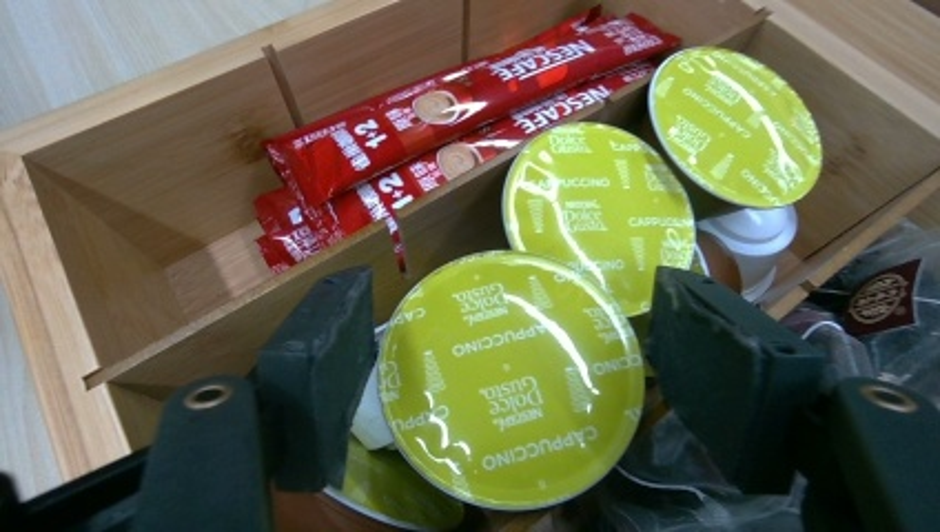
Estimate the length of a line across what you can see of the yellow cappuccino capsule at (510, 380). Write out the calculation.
True size ≈ 4.6 cm
Edge pixels: (380, 380), (641, 380)
Size in pixels = 641 − 380 = 261 px
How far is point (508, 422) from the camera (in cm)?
8.9
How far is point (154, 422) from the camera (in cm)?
10.6
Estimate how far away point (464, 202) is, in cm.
12.8
